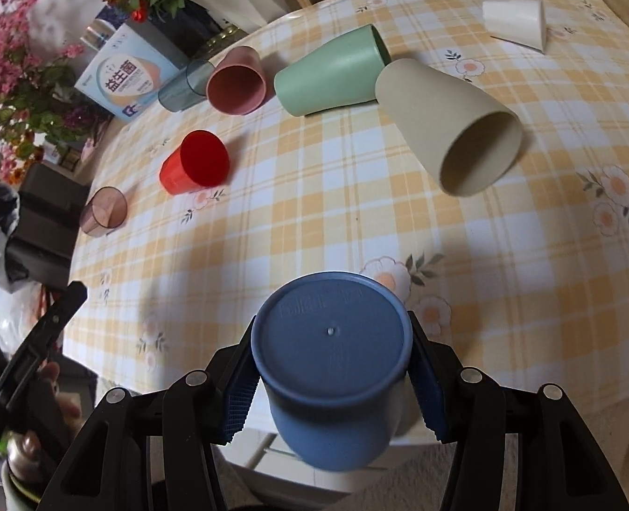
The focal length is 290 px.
nearer the camera? the point at column 190, row 93 or the point at column 460, row 44
Answer in JSON.
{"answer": "point at column 460, row 44"}
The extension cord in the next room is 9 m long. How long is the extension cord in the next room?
9 m
distance camera the blue cup @ column 332, row 353
(in inches) Answer in JSON.
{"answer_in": 4}
How much greater is the camera distance to the point at column 247, row 138 than to the point at column 175, row 374 (inches)? Answer in JSON.
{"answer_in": 2}
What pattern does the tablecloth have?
Yellow and white plaid with flowers
How much farther off is the point at column 341, row 194 than the point at column 391, row 77 (inches)? Answer in JSON.
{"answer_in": 2}
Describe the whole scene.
A black two-fingered gripper is working at a table where several cups of different colours and sizes lie on their sides. Flowers and a printed box are near the upper left, and part of another black device and a hand can be seen at the left edge.
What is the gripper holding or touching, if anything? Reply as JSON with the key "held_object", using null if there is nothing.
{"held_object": "blue cup"}
